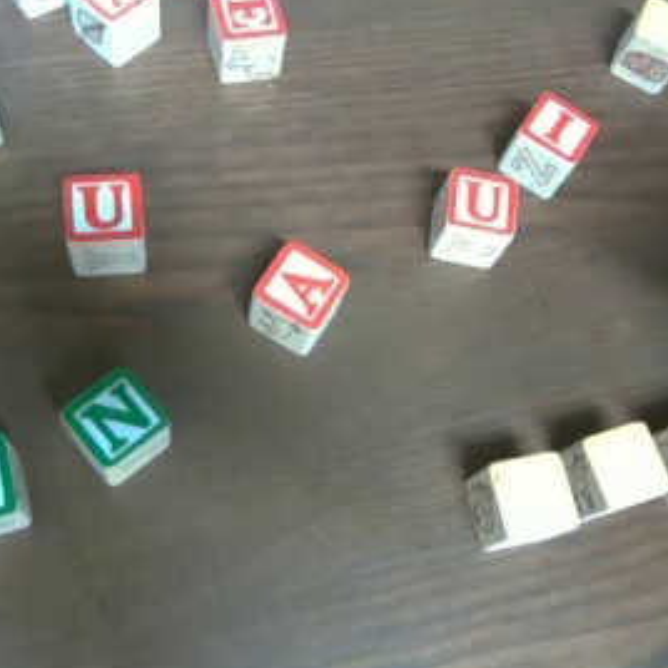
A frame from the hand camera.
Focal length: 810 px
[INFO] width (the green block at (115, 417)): 3.1 cm
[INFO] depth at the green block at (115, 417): 28.9 cm
